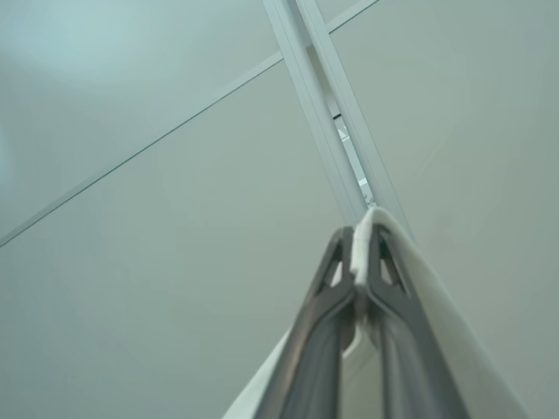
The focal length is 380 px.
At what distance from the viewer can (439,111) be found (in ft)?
1.589

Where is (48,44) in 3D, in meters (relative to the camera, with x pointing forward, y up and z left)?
(0.906, 0.362, 0.499)

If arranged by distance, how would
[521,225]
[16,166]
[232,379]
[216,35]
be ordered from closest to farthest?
[521,225] → [232,379] → [216,35] → [16,166]

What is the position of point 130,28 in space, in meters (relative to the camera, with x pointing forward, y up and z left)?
(0.780, 0.349, 0.284)

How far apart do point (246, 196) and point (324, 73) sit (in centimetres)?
22.7

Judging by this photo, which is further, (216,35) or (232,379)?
(216,35)

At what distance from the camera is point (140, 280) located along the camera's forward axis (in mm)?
710

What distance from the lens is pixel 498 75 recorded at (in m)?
0.448

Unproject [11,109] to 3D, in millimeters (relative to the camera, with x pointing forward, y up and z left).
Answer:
(946, 225, 597)

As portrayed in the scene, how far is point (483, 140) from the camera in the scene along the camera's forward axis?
0.451m

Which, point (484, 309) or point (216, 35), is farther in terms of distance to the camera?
point (216, 35)

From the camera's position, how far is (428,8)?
50.9 cm

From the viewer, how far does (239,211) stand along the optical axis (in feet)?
2.047

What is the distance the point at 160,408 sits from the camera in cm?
65.5

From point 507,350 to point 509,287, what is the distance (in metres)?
0.075

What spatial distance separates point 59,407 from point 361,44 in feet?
2.759

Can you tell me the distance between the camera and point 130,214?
2.426 feet

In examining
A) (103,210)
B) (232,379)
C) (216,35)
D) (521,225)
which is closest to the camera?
(521,225)

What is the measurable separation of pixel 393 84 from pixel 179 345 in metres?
0.529

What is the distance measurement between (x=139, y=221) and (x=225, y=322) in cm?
25.1

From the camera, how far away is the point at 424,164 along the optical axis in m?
0.488

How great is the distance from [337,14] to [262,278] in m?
0.419
